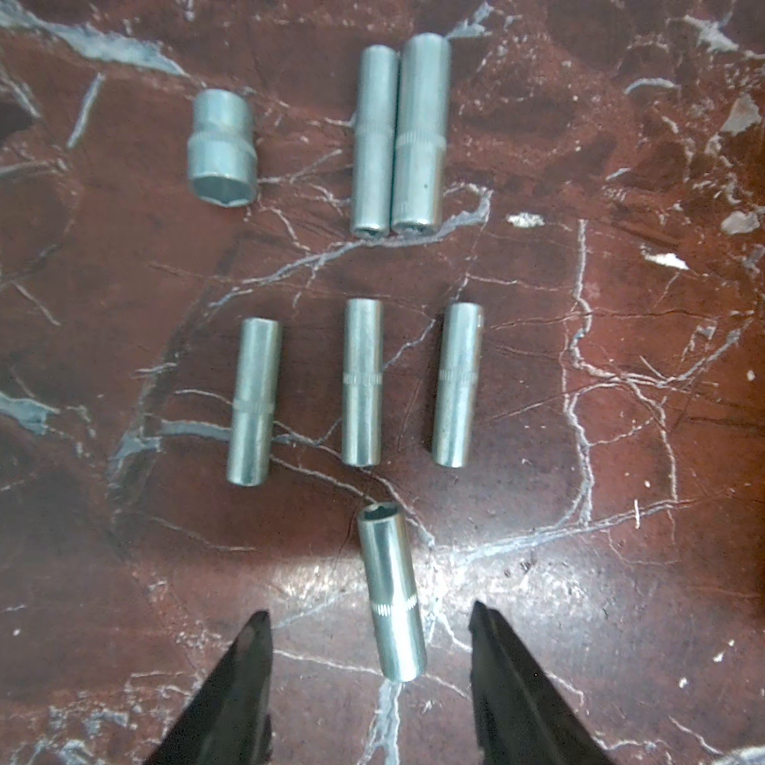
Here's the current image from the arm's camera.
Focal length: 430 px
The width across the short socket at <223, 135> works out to 1.7 cm.
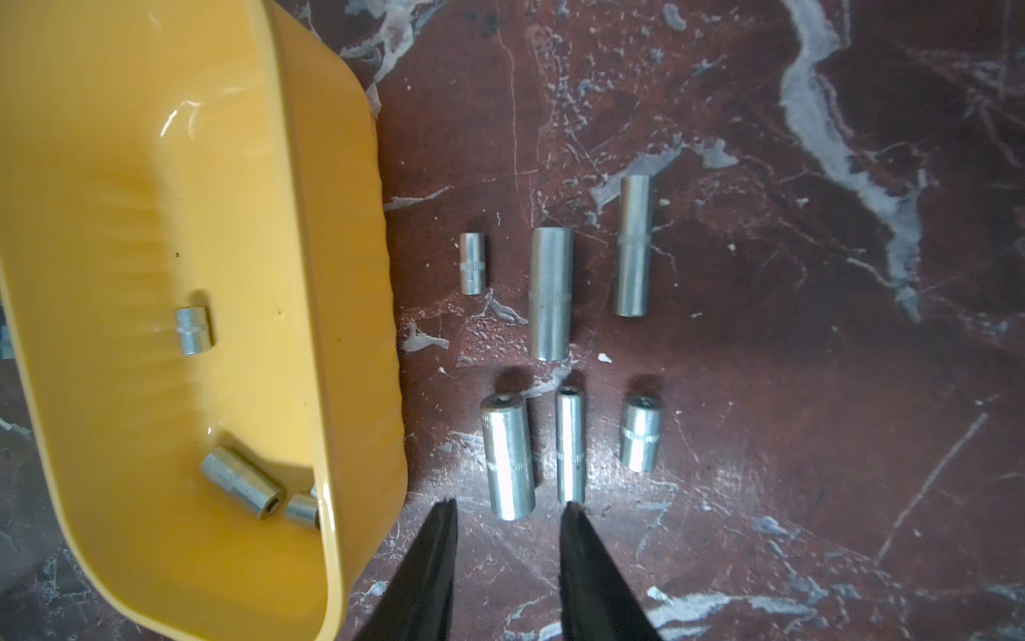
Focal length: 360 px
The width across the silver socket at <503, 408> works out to 1.9 cm.
